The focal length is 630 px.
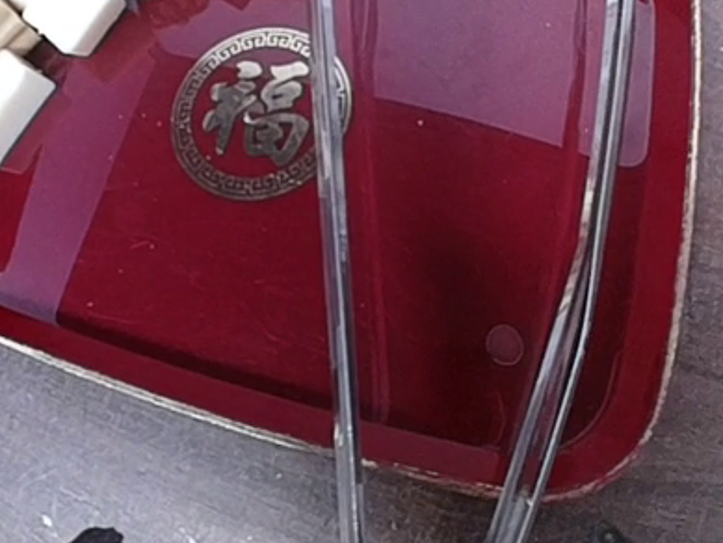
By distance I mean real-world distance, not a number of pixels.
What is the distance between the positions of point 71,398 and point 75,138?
3.27 inches

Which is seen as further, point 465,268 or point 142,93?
point 142,93

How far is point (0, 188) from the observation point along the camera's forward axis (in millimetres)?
189

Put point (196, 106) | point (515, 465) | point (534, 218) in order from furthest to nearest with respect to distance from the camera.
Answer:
point (196, 106) → point (534, 218) → point (515, 465)

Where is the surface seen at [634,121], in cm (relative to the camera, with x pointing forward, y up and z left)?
(16.1, 4.1, -7.6)

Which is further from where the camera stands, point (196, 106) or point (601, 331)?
point (196, 106)

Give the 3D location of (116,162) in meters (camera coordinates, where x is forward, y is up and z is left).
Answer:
(0.183, 0.033, 0.076)

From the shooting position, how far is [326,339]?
6.45 inches

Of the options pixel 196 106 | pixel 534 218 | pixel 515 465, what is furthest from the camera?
pixel 196 106

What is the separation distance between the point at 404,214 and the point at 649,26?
0.309 feet

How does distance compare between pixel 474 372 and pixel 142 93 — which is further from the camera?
pixel 142 93

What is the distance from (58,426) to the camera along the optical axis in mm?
173

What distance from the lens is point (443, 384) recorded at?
15.7 cm

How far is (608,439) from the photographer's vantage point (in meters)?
0.14

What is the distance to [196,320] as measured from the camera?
0.17 m

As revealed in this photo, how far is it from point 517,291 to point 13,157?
16.7 centimetres

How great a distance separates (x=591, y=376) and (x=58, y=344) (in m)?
0.14

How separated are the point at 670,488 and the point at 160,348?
0.14 metres

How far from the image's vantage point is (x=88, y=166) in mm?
184

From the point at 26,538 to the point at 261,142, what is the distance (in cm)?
14.4

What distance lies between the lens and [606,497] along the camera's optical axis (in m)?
0.15

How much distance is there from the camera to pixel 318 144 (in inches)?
6.77

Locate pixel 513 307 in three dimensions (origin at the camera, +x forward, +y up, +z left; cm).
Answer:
(15.8, -0.9, -3.9)
